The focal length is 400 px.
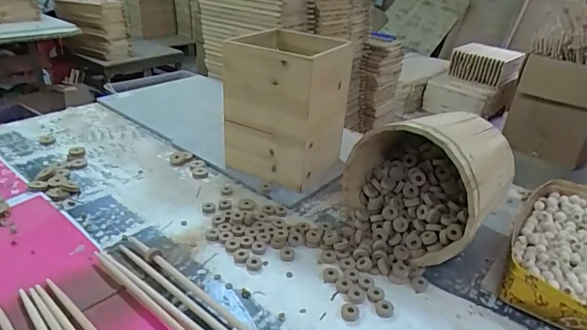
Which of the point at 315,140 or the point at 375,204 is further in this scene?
the point at 315,140

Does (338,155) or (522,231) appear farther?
(338,155)

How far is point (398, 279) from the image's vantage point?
62.4cm

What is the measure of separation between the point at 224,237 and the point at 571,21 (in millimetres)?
2196

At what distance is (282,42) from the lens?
0.970m

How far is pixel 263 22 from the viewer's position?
1453 mm

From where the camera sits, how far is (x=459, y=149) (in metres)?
0.577

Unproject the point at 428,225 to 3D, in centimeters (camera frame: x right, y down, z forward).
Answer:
(22.2, 9.9, 66.1)

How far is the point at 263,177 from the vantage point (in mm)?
878

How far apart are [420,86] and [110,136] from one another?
1.937 metres

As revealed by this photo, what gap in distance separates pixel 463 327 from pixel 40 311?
575 millimetres

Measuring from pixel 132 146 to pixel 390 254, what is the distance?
2.263 ft

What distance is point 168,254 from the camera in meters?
0.655

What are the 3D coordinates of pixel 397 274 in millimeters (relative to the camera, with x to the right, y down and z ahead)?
(163, 171, 630)

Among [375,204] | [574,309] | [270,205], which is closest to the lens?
[574,309]

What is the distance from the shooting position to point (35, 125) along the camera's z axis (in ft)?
3.470

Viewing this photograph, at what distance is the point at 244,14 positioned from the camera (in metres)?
1.463

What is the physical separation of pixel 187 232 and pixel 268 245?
145 mm

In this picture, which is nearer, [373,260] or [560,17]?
[373,260]

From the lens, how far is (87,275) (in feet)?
1.976

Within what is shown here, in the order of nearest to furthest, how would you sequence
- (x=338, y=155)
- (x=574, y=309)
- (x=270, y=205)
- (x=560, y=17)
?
1. (x=574, y=309)
2. (x=270, y=205)
3. (x=338, y=155)
4. (x=560, y=17)

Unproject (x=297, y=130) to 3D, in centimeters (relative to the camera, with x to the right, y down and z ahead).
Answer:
(0.9, -6.7, 78.6)

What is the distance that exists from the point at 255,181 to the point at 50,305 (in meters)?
0.440
